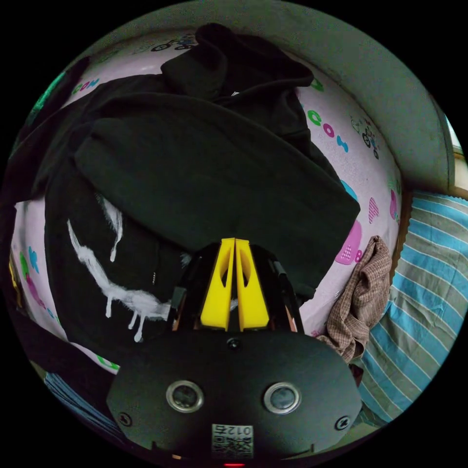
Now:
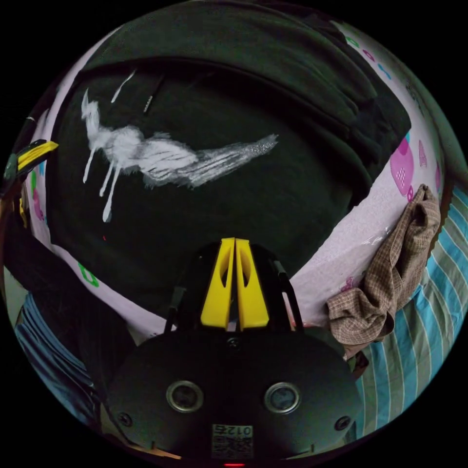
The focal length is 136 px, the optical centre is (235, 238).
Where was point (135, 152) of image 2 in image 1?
[156, 309]
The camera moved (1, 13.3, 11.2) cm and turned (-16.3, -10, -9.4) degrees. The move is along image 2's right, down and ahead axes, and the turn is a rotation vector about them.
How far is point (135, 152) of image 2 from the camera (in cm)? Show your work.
Same point in image 1: (156, 309)
Lens distortion: too large to triangulate
Depth ≈ 11.3 cm
